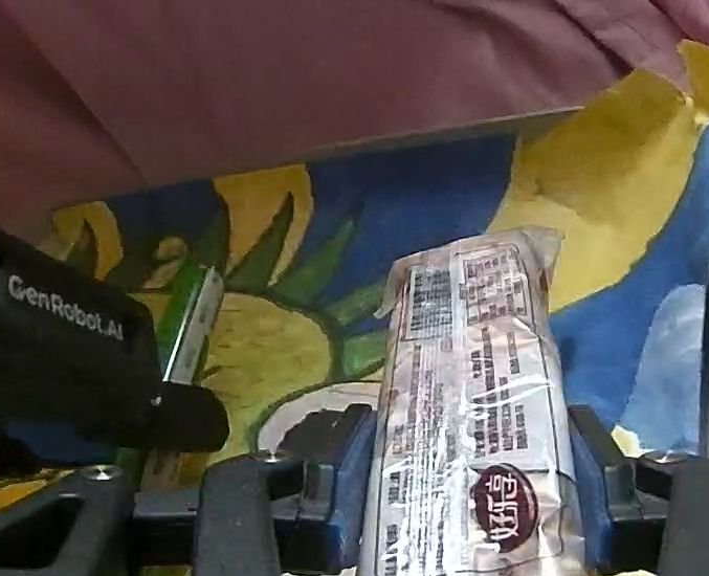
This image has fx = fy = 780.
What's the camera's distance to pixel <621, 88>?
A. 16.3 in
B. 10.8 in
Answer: B.
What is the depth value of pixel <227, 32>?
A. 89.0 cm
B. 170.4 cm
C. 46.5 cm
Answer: C.
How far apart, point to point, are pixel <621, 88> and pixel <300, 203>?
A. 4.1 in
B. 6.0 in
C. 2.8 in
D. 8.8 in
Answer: B.
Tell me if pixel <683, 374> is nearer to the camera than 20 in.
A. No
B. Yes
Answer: B.
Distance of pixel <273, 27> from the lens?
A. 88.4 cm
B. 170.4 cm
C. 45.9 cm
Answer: C.
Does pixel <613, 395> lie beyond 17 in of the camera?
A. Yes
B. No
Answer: B.
